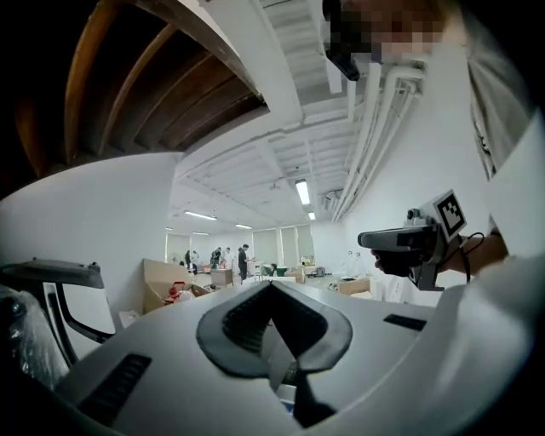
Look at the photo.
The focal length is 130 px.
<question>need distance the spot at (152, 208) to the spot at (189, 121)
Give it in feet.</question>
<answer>about 3 ft</answer>
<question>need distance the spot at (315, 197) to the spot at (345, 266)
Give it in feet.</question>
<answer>about 10 ft</answer>
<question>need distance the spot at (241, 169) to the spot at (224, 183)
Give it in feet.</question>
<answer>about 2 ft</answer>
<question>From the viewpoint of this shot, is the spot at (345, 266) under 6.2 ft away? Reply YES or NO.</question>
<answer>NO</answer>
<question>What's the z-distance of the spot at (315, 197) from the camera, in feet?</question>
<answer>about 11 ft</answer>
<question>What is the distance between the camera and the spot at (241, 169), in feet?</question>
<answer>about 7 ft</answer>
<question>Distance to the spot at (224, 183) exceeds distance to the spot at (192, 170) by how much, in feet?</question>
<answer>about 3 ft</answer>
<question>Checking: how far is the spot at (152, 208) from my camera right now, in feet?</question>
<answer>about 4 ft</answer>
